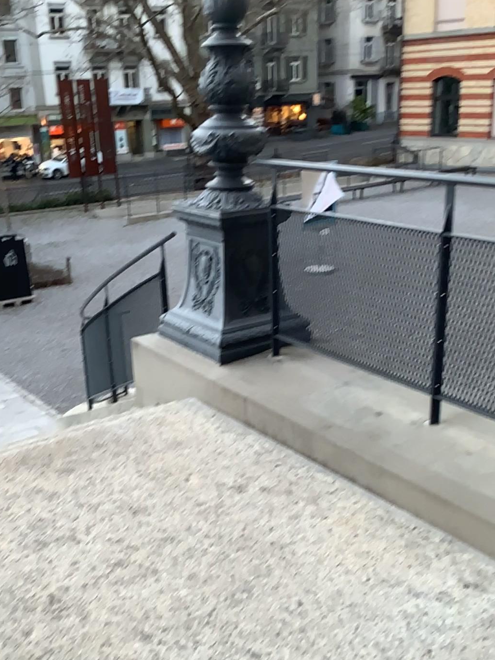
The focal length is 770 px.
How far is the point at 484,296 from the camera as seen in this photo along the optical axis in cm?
288

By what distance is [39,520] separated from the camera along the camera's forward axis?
2.86m

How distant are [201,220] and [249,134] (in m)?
0.51

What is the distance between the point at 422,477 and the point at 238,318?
1613 mm

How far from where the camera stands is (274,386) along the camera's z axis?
3623 mm

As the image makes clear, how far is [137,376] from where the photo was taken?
4481 mm

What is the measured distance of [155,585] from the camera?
2.44 metres

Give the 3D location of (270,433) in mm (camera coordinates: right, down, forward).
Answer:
(106, 471, 3460)

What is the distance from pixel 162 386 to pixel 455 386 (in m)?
1.76

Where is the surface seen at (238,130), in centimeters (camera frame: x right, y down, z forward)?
(-5, -101, 393)

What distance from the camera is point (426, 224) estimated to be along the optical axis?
9.98 ft

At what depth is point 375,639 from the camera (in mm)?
2151

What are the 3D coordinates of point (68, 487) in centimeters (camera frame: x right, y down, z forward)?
(-73, 64, 309)

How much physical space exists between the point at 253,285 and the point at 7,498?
1729 millimetres

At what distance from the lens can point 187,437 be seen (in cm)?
350

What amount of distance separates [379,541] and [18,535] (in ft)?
4.26

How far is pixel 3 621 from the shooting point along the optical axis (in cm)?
229

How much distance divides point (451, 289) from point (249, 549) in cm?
127
